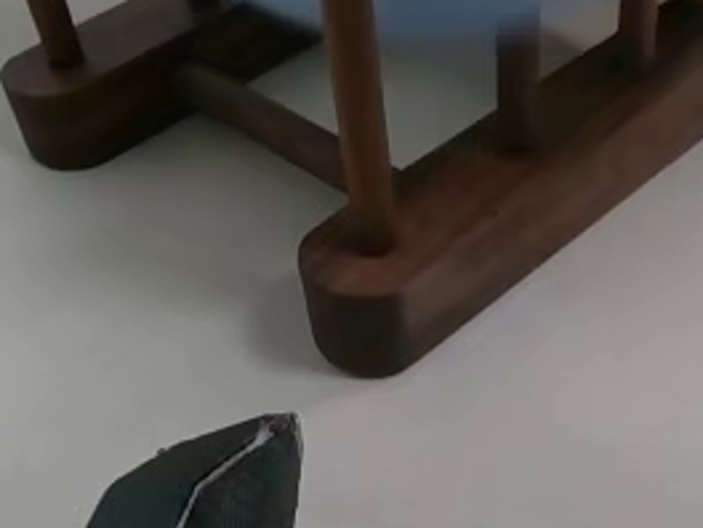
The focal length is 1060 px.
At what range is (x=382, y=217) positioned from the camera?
0.182 meters

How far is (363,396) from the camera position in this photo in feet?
0.599

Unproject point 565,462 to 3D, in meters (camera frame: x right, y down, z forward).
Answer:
(0.034, 0.032, 0.165)

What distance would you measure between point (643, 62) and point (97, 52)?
11.9 centimetres

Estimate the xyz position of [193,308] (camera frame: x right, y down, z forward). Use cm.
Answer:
(-2.9, 0.9, 20.2)

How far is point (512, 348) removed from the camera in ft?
0.614

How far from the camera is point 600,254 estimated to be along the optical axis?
0.670 feet

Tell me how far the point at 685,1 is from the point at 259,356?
129 millimetres

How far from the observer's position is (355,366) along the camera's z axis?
18.6 centimetres

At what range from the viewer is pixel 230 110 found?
0.237 meters

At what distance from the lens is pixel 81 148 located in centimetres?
24.0

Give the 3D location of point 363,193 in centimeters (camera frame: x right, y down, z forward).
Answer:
(0.2, -1.1, 17.8)

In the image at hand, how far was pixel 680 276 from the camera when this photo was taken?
197 mm

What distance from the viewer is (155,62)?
0.808 ft
